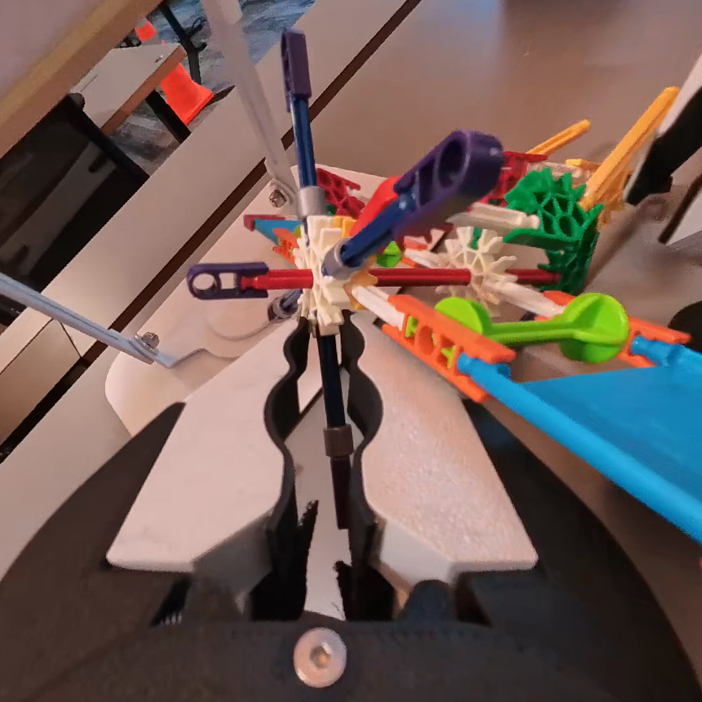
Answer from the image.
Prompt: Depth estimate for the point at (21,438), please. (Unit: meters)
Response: 0.324

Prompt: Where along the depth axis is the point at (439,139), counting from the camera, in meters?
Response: 0.281

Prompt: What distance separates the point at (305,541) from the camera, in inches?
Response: 7.1

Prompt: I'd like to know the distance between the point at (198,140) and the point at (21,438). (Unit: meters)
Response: 0.332

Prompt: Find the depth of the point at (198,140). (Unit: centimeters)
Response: 44.3

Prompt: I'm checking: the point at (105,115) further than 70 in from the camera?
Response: nope

